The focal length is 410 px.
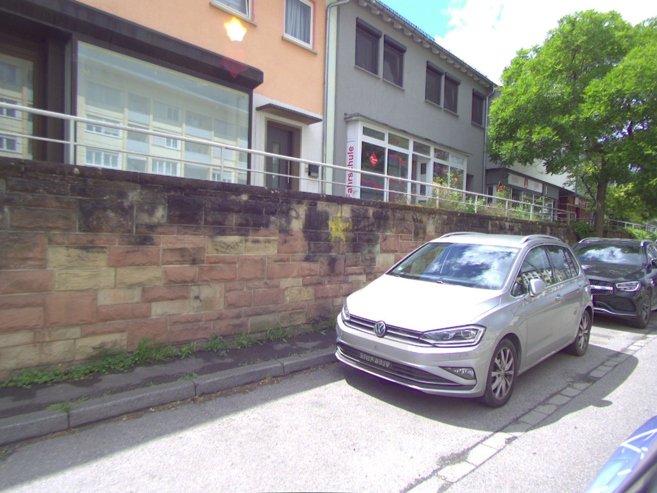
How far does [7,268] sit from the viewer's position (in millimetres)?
3265

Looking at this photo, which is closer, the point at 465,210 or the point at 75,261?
the point at 75,261

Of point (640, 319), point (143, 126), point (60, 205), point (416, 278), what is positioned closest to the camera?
point (60, 205)

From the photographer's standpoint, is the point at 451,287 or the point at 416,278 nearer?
the point at 451,287

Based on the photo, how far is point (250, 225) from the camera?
193 inches

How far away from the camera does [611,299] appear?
7727 mm

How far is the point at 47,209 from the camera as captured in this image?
3421 mm

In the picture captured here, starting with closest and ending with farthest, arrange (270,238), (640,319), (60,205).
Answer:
(60,205) → (270,238) → (640,319)

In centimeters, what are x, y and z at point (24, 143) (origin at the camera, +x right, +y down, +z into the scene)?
(-502, -164, 646)

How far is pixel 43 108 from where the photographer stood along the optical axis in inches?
138

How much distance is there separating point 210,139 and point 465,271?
3.87m

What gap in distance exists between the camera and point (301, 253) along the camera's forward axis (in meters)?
5.46

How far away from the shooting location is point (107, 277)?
3.82 metres

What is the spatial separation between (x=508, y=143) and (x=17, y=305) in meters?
12.7

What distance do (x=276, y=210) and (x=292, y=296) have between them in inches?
43.9

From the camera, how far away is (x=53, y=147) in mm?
6466

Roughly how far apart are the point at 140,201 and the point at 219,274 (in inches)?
45.5

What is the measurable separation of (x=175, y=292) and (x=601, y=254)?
9.90m

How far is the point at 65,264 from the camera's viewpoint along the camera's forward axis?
11.7 feet

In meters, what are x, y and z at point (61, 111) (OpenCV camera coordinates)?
(-2.45, -1.19, 3.60)

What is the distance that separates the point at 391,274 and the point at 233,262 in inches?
73.8

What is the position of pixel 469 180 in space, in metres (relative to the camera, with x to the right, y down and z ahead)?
(6.07, -2.73, 17.94)

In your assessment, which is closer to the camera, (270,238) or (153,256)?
(153,256)
